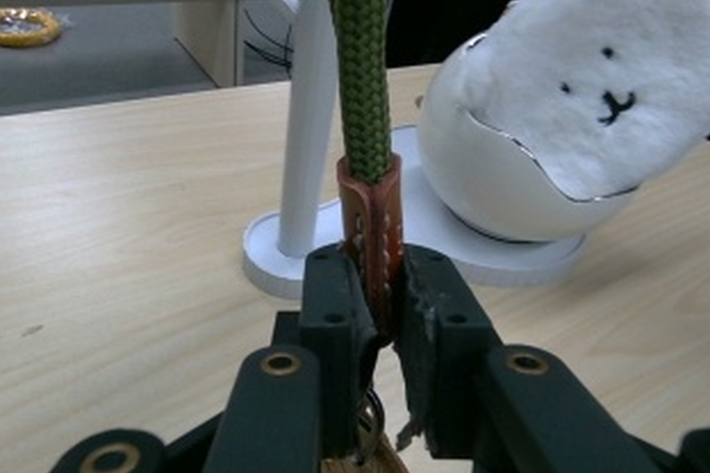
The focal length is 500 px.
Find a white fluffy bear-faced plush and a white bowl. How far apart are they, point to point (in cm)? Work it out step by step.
White fluffy bear-faced plush: at (604, 69), depth ≈ 26.0 cm
White bowl: at (492, 185), depth ≈ 26.1 cm
Offset across the image ≈ 8.5 cm
Depth offset = 26.1 − 26.0 = 0.1 cm
Distance = √(offset across the image² + depth offset²) = √(8.5² + 0.1²) = 8.5 cm
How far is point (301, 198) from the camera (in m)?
0.248
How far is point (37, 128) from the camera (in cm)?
34.8
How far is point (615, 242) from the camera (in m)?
0.351
